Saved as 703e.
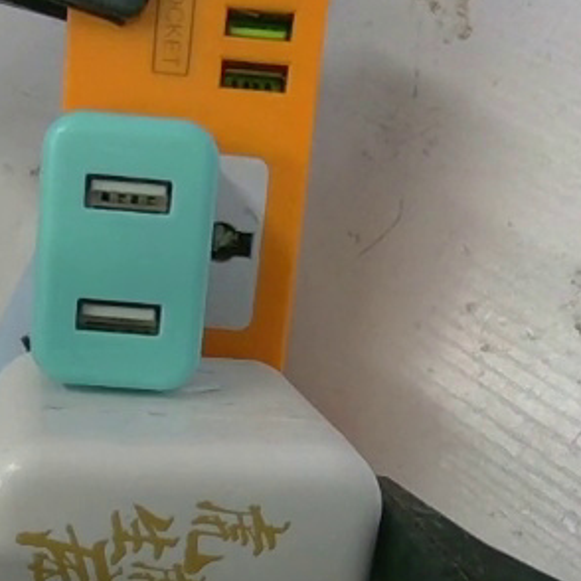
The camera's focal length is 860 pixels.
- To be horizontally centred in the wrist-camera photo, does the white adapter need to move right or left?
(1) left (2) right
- 2
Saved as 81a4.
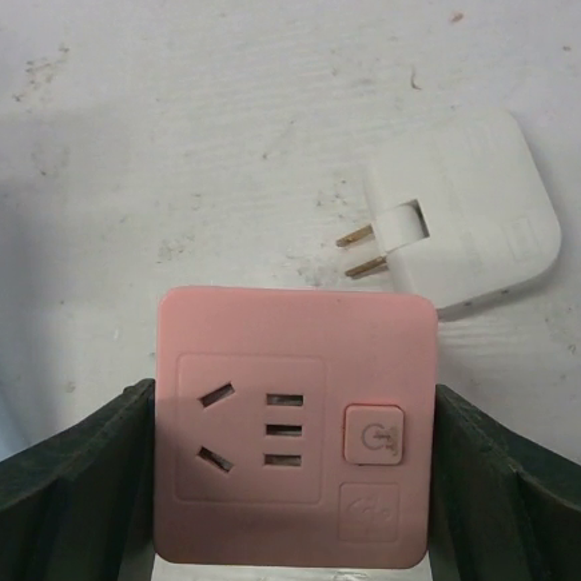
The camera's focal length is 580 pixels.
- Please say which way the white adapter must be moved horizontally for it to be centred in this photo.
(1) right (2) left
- 2
